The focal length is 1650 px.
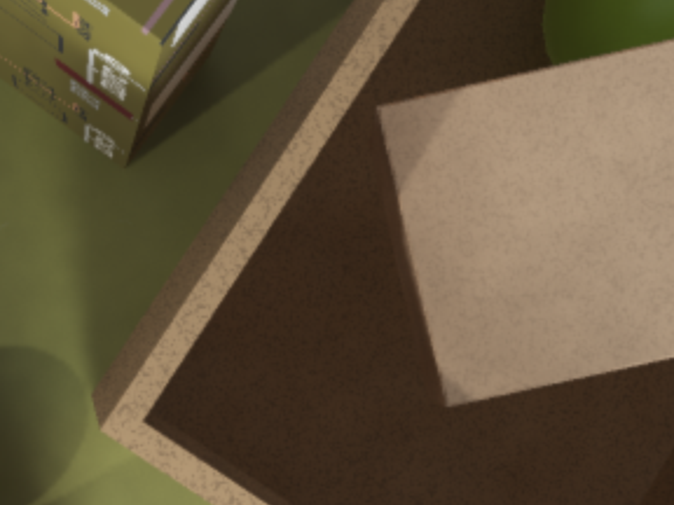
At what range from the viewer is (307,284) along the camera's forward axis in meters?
0.612

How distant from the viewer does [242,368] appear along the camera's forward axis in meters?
0.607

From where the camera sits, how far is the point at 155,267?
0.607 meters

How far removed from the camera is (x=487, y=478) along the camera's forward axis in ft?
2.032

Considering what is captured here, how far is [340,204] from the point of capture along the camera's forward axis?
0.616 m
